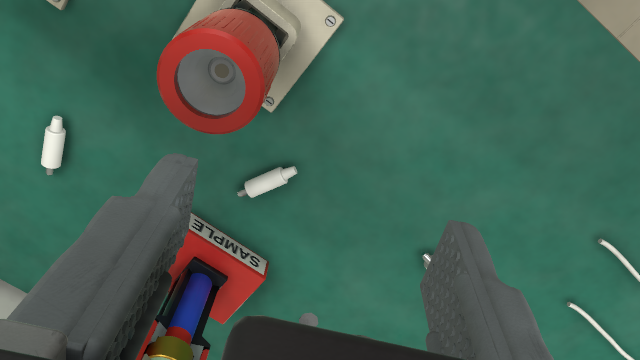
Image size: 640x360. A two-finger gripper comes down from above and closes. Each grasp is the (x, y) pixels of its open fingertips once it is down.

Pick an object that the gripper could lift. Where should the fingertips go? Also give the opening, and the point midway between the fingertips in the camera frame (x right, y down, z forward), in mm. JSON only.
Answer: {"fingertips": [[32, 135], [81, 152]], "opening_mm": 34, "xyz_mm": [-183, -25, 340]}

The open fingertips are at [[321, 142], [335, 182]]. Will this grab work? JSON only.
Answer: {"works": false, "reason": "misses"}

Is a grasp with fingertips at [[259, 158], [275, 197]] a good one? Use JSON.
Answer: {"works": true}

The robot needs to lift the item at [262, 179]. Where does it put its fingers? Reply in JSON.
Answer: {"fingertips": [[254, 159], [279, 197]]}

